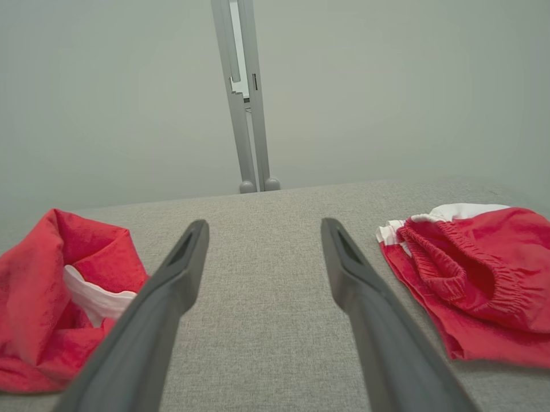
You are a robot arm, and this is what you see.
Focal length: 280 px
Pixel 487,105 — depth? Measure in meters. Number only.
0.660
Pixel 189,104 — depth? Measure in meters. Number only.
0.650
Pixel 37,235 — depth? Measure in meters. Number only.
0.194
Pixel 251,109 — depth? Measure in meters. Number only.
0.669
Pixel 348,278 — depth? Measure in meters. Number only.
0.083
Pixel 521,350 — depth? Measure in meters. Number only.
0.191
